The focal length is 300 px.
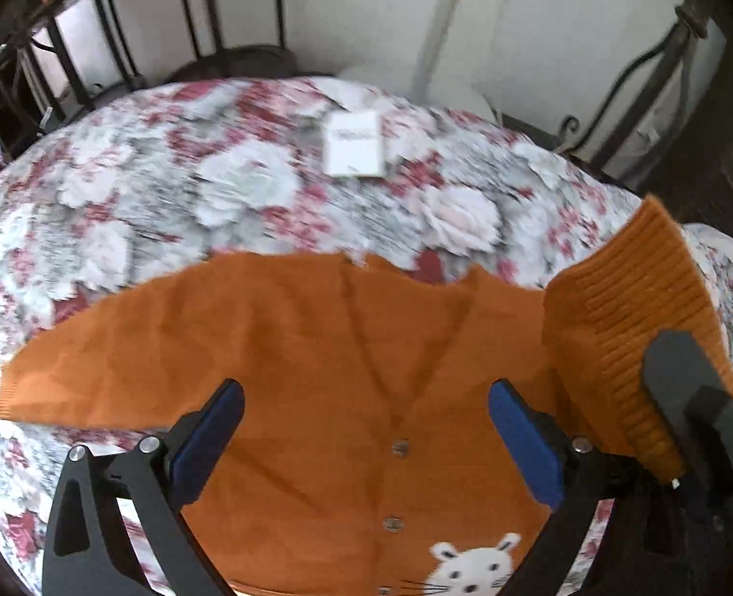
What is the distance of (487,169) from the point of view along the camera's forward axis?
253 mm

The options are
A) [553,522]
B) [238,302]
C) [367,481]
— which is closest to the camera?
[553,522]

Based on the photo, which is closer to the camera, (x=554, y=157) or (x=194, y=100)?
(x=194, y=100)

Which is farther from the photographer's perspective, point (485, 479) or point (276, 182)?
point (276, 182)

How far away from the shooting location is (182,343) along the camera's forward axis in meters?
0.187

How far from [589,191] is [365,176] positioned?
0.251 meters

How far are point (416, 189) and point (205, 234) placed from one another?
18.5cm

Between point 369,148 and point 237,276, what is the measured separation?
0.513 feet

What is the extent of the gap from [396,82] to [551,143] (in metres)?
0.381

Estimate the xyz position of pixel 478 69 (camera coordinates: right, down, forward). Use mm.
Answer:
(249, -510, 480)

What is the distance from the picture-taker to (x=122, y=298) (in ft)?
0.604

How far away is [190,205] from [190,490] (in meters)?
0.237

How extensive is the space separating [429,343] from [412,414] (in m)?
0.053

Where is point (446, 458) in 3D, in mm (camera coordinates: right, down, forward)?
(57, 113, 182)

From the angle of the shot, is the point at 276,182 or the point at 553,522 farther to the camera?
the point at 276,182

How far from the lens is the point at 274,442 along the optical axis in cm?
17.7

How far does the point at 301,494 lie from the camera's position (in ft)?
0.551

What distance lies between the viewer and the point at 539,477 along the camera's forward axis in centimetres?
6.6

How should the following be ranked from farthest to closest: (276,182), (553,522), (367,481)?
(276,182) > (367,481) > (553,522)

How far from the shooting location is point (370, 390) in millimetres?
197

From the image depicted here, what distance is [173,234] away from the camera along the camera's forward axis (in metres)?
0.214

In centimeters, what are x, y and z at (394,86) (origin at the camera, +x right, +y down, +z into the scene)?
(5.5, -42.3, 48.2)

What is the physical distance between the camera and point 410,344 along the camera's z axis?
210 mm
